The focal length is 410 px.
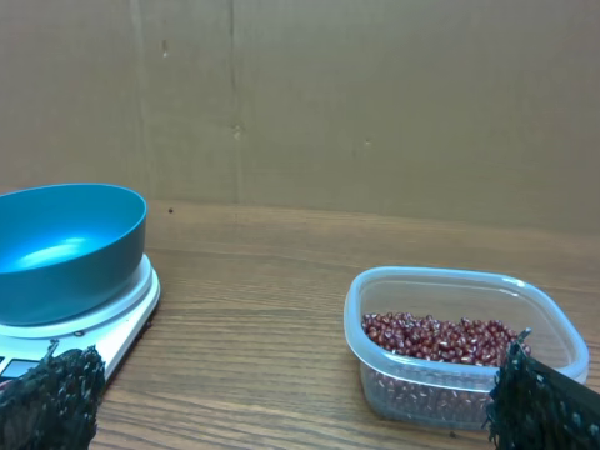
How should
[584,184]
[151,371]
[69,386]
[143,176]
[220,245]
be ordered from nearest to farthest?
[69,386] → [151,371] → [220,245] → [584,184] → [143,176]

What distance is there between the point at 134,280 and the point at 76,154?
14.81 inches

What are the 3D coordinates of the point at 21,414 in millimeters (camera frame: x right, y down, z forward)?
(-47, 32, 69)

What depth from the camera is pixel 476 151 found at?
564 mm

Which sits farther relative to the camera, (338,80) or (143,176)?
(143,176)

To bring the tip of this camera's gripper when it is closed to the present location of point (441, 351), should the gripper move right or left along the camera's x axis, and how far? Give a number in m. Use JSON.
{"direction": "right", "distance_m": 0.106}

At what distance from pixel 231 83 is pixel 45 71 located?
11.07 inches

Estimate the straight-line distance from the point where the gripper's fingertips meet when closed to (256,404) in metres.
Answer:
0.235

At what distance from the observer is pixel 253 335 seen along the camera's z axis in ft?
1.224

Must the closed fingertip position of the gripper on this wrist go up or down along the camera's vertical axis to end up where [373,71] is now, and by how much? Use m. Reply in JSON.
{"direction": "up", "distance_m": 0.238}

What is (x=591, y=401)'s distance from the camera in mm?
68

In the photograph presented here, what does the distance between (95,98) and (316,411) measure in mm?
544

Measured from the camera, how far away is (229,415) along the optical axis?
0.969 feet

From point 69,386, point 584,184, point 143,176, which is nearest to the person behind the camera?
point 69,386

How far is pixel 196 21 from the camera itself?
53.7 cm

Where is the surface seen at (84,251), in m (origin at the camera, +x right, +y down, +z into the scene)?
(-0.218, 0.027, 0.410)

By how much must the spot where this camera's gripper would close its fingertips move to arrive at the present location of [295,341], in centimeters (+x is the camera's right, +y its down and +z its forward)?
(-0.4, 7.1, 27.3)

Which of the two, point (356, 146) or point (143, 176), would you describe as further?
point (143, 176)

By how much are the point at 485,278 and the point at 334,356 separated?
5.65 inches

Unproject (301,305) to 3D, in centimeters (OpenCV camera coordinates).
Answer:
(0.2, 8.2, 41.6)

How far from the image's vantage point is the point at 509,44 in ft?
1.646

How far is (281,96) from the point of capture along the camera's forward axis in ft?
1.856

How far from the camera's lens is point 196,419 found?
29.3 cm

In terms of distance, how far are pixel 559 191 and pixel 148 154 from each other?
611 millimetres

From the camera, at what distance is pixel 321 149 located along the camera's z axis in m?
0.591

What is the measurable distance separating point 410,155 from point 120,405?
46.4 cm

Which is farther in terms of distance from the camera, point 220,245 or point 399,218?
point 399,218
